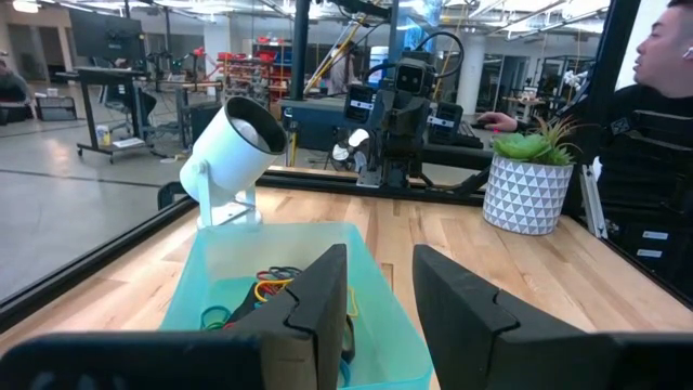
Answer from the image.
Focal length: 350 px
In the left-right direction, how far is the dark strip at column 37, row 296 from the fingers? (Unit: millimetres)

left 330

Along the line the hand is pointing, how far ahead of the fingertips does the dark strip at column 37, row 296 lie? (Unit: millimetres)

202

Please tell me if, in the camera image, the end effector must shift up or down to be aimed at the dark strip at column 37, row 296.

down

